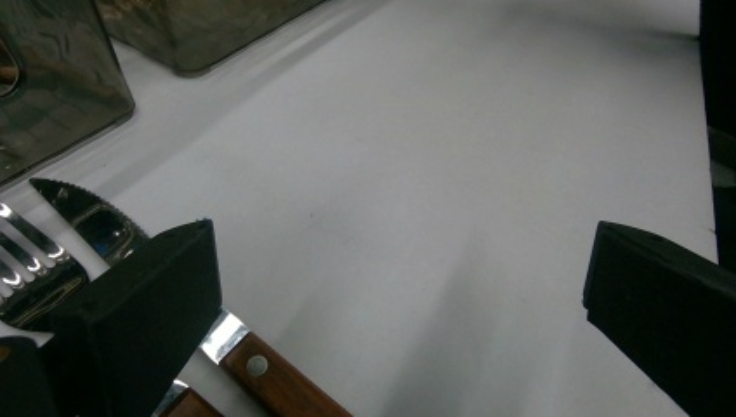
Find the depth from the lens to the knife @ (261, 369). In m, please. 0.109 m from the camera.
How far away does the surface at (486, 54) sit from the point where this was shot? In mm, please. I'd say 255 mm.
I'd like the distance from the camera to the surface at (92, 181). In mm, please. 148 mm.
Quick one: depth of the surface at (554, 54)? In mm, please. 271 mm or so.
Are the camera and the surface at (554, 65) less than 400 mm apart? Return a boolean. True
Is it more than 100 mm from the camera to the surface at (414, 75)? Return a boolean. True
